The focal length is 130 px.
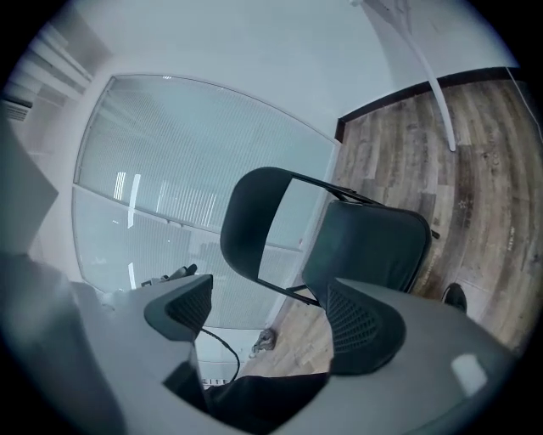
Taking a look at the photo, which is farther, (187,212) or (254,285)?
(254,285)

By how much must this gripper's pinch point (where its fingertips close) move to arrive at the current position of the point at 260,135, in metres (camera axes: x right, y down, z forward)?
(-0.065, -0.666, 0.778)

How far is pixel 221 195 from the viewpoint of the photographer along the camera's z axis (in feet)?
2.942

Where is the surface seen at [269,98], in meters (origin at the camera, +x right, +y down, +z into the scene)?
(-0.008, -0.938, 0.819)

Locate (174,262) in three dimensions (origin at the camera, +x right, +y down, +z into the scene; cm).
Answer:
(-78.1, 37.6, 86.9)

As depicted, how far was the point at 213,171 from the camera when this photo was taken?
844 mm

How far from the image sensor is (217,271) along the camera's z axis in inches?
38.87

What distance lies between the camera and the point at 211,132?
0.782m

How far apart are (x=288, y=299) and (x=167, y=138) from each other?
1.829m

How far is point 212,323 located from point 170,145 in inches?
67.27

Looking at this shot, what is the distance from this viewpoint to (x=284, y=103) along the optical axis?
859 millimetres

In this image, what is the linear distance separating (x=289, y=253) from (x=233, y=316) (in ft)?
3.027

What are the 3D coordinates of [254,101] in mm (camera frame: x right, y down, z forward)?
(-121, -900, 810)

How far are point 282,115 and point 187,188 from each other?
94.3 centimetres

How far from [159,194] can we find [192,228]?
35.0cm

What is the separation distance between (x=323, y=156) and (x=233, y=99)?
0.898m

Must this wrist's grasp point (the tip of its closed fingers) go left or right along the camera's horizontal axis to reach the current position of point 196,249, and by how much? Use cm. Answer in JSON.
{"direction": "left", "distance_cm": 57.1}

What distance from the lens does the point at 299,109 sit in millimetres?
905

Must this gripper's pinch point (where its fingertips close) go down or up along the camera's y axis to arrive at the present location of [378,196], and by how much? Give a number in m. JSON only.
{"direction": "up", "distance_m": 0.176}

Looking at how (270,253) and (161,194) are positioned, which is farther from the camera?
(270,253)

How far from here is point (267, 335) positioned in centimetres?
122.2

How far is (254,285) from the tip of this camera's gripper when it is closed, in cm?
118.5

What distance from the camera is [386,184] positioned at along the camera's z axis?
0.631 metres

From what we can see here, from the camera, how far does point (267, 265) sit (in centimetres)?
107.9

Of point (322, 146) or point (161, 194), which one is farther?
point (322, 146)
